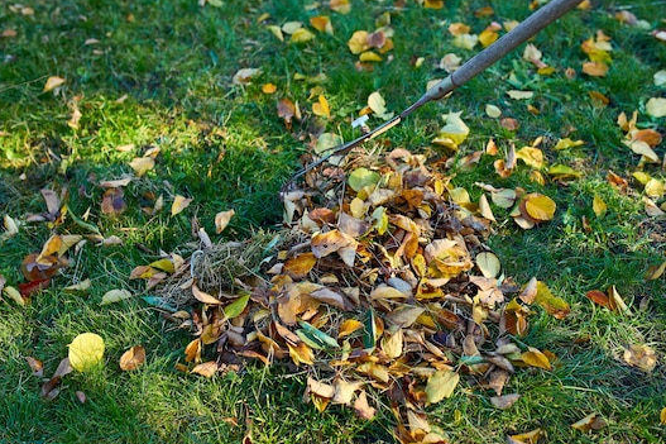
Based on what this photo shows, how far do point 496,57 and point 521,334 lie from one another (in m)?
0.90

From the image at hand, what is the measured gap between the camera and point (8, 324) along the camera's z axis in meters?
2.16

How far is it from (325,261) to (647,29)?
2.30 m

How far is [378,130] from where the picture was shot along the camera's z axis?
7.31ft

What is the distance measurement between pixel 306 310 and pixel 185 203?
30.7 inches

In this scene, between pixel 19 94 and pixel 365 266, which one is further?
pixel 19 94

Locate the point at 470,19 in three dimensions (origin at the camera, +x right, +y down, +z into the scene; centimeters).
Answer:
(76, -111, 331)

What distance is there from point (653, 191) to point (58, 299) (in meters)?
2.36

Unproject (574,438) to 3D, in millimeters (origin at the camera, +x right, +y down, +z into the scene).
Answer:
(723, 647, 1799)

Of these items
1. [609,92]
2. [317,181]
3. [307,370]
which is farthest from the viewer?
[609,92]

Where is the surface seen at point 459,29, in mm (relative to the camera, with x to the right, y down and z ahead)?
(672, -1021, 3199)

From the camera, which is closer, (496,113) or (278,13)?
(496,113)

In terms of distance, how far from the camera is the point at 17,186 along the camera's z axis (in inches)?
103

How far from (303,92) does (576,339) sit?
1.66 metres

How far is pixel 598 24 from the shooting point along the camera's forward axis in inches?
127

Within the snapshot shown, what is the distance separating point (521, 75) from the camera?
2.96 meters

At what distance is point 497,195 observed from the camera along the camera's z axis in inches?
95.3

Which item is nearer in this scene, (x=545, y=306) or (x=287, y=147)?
(x=545, y=306)

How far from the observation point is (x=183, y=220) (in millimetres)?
2421

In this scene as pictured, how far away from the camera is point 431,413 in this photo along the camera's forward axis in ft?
6.09

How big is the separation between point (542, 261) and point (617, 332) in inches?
14.3

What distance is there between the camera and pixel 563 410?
1.86 metres

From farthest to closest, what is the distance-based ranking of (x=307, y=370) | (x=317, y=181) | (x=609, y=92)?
(x=609, y=92), (x=317, y=181), (x=307, y=370)
